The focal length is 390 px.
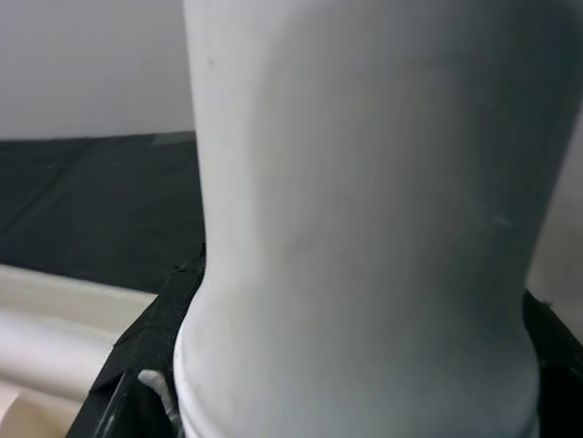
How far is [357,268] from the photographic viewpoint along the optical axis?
0.063 m

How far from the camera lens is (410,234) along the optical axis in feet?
0.205

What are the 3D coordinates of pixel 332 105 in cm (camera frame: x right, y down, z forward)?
(0.6, -1.7, 5.7)

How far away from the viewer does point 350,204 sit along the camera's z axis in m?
0.060

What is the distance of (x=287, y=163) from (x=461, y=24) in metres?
0.031

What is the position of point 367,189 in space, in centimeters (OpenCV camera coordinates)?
(1.2, -0.5, 6.1)

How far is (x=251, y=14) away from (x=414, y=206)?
0.044 m

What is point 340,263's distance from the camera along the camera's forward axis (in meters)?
0.063

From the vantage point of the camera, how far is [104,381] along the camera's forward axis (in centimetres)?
6.5

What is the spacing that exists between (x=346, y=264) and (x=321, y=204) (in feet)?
0.039

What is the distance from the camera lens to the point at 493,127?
5.8 cm

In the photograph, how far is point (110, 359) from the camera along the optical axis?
6.8 cm

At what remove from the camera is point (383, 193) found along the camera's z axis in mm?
61

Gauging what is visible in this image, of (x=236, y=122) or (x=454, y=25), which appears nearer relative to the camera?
(x=454, y=25)

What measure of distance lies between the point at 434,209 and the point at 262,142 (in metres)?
0.030

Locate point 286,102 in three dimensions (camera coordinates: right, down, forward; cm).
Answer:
(-0.1, -1.8, 5.8)

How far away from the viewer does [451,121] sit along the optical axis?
0.189ft

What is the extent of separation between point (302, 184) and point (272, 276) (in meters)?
0.016
